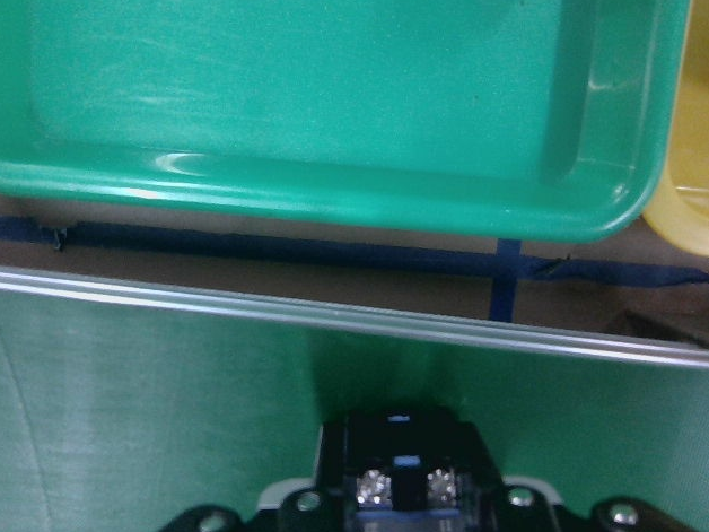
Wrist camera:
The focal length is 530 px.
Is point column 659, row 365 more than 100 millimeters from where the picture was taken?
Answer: yes
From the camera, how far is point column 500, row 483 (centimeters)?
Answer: 12.0
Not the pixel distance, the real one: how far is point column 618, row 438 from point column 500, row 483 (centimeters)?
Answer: 5.5
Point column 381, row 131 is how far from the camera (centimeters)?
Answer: 20.1
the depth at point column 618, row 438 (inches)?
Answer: 6.0
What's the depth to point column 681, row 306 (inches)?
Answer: 8.8
